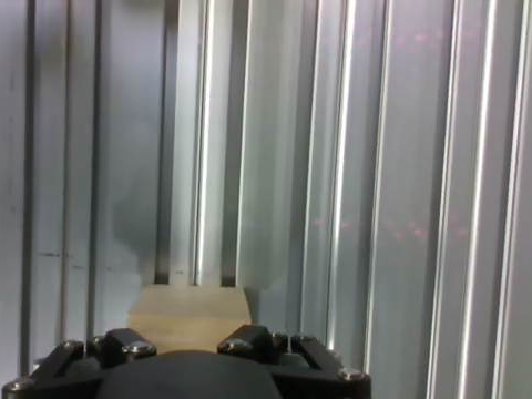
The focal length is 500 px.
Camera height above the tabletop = 296mm.
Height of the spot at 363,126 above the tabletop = 0mm.
